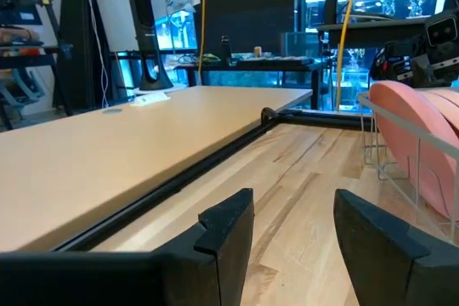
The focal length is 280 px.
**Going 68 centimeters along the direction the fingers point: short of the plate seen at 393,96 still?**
no

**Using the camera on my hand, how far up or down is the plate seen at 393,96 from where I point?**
up by 0.5 centimeters

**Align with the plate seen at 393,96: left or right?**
right

